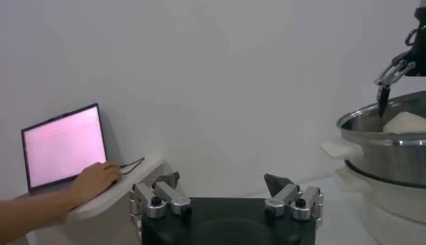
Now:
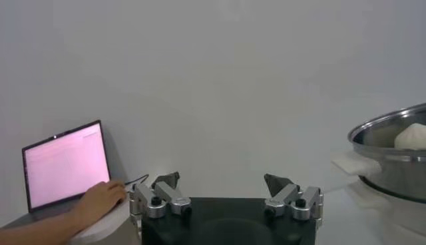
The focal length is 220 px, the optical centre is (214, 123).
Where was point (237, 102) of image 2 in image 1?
[233, 88]
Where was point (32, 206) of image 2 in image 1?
[32, 184]
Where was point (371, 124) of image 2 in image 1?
[360, 112]
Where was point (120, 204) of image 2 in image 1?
[115, 184]
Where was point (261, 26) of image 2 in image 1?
[260, 12]
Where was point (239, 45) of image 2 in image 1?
[237, 30]
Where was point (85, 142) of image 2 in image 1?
[83, 125]
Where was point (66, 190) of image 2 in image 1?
[64, 170]
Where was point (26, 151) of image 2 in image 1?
[25, 132]
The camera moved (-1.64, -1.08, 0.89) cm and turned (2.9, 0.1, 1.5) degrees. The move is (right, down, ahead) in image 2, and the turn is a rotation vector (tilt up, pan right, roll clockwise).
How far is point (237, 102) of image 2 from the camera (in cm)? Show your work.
In image 1: (233, 88)
Lens distortion: small
With the camera's turn undone = (233, 88) rotated by (-2.9, -0.1, -1.5) degrees = (232, 99)
Disparity in x = 232 - 237 = -5 px, too small to triangulate
Depth by eye ≈ 69.1 cm
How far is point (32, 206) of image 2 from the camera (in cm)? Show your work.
In image 1: (32, 184)
Lens distortion: small
With the camera's turn undone = (32, 184) rotated by (-2.9, -0.1, -1.5) degrees = (30, 201)
Disparity in y = 201 - 206 = -5 px, too small to triangulate
Depth by eye ≈ 79.1 cm
